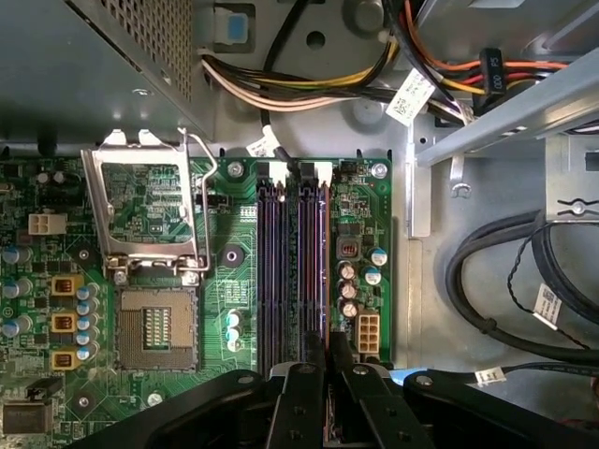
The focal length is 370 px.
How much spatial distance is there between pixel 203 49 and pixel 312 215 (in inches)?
3.58

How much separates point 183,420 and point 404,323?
0.140m

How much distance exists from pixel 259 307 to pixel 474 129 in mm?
120

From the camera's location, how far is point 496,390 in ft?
0.659

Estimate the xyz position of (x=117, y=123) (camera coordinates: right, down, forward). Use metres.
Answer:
(-0.077, -0.044, 0.155)

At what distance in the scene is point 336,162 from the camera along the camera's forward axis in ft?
0.609

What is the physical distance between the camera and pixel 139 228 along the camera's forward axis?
184 millimetres

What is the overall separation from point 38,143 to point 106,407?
0.139m

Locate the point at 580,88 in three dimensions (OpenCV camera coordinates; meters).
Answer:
(0.060, -0.030, 0.079)

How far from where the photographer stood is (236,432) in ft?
0.325

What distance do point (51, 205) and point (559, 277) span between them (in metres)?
0.247

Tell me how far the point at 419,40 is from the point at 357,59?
1.99 inches

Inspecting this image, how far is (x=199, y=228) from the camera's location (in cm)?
18.0

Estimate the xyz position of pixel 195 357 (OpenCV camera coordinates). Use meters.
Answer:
(-0.052, 0.064, 0.184)

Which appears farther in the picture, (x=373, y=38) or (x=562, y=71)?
(x=373, y=38)

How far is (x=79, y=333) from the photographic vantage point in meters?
0.183

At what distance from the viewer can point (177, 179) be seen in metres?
0.184

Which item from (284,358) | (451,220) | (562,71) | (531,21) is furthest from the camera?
(451,220)

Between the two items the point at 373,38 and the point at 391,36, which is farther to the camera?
the point at 373,38

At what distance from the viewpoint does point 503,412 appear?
86 millimetres

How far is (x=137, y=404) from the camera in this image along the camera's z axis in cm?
18.5

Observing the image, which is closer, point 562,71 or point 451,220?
point 562,71

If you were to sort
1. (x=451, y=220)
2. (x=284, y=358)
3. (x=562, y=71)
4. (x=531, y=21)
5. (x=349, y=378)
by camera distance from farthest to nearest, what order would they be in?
(x=451, y=220)
(x=284, y=358)
(x=531, y=21)
(x=349, y=378)
(x=562, y=71)
